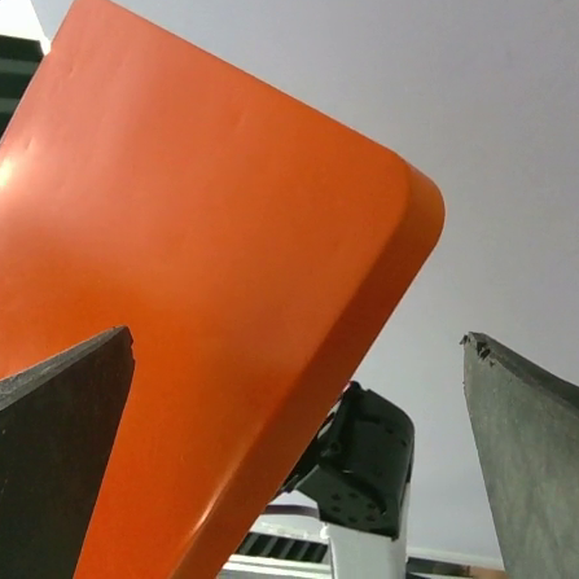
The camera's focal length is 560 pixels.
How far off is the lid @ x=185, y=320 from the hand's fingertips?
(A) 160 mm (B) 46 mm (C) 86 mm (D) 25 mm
(B)
